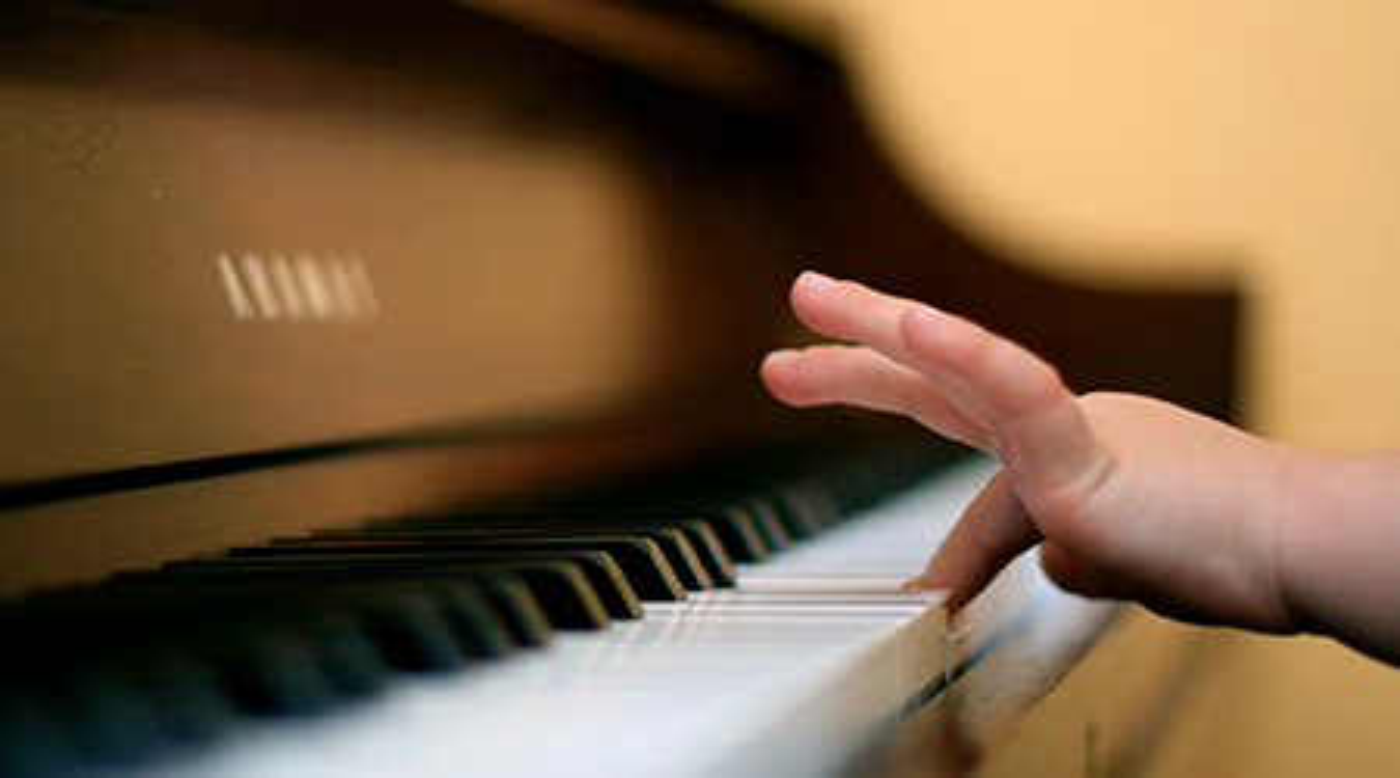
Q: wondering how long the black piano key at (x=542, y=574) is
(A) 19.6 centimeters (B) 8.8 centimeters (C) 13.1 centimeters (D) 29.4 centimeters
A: (B)
